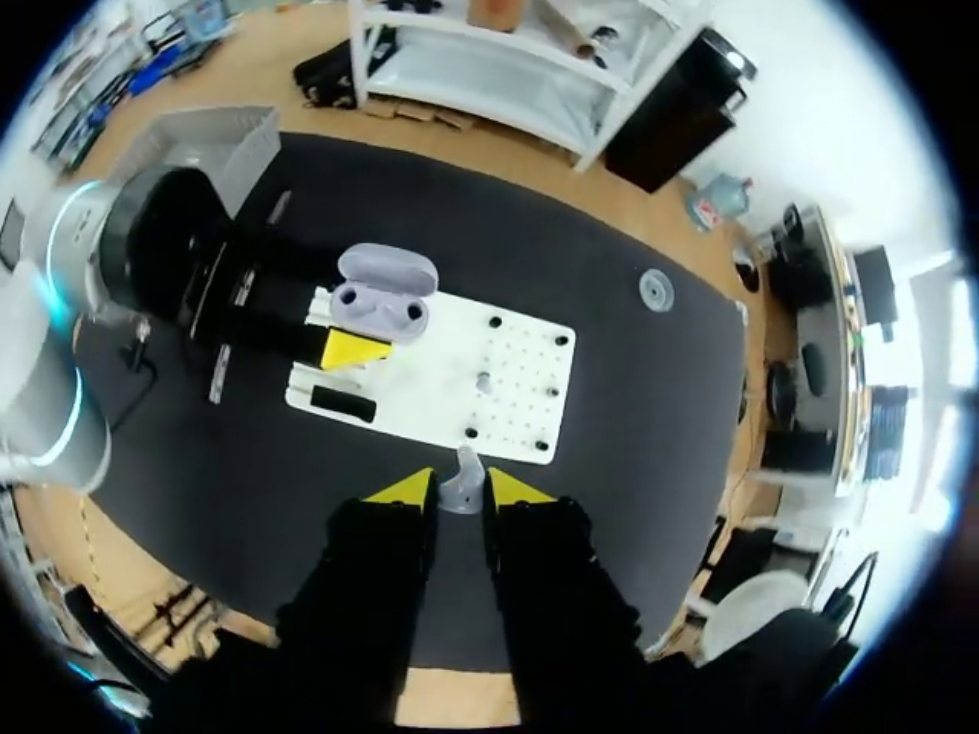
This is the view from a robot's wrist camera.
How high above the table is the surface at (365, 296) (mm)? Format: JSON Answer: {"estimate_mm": 189}
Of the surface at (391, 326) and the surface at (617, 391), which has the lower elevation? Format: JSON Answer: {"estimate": "surface at (617, 391)"}
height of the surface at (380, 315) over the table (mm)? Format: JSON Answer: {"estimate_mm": 188}
